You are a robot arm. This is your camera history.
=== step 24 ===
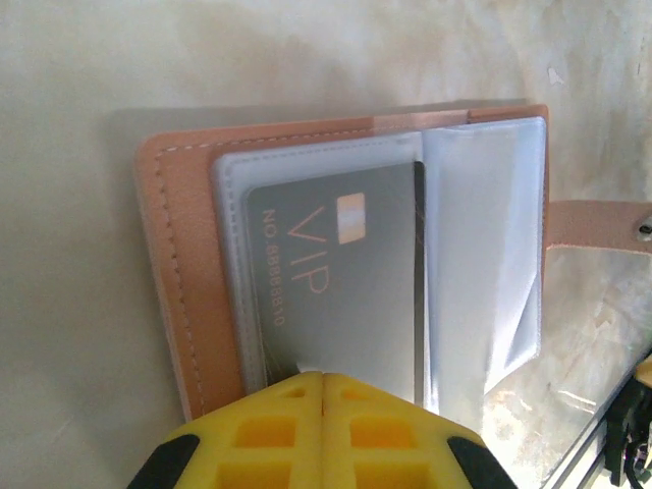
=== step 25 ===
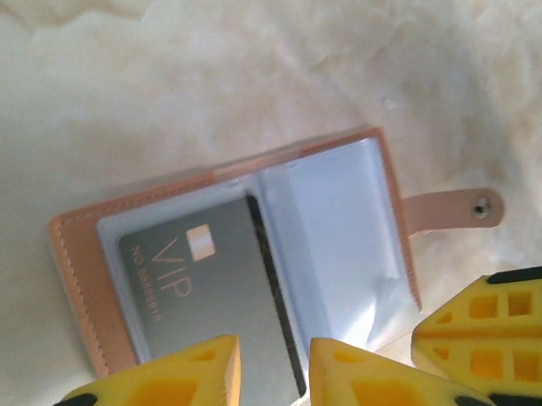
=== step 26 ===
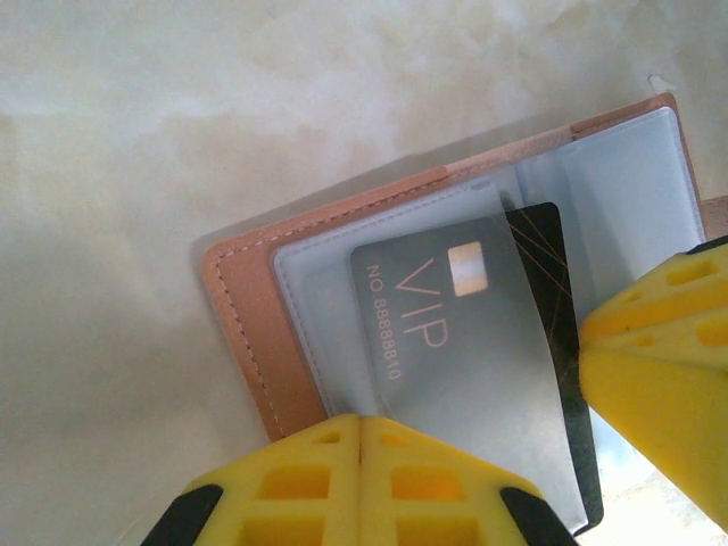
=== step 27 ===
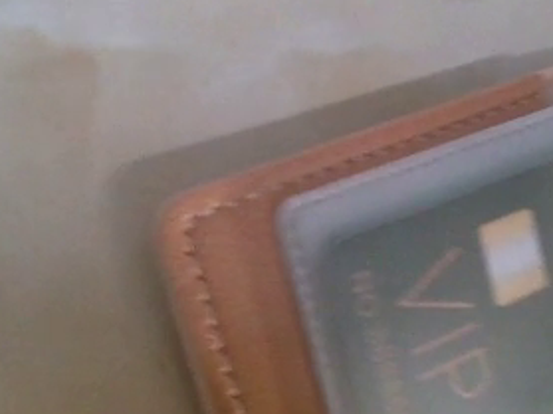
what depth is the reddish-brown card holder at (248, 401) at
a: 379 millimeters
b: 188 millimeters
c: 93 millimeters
c
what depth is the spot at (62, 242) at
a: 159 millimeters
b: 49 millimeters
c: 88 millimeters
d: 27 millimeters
c
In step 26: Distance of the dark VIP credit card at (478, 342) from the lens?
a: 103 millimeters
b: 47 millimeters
a
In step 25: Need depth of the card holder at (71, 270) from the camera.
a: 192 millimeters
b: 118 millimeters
b
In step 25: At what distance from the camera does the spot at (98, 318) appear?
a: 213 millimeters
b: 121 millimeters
b
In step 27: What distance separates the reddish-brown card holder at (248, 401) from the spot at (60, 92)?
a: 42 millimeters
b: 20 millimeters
a
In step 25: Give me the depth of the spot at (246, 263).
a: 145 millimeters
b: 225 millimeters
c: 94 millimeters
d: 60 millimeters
a
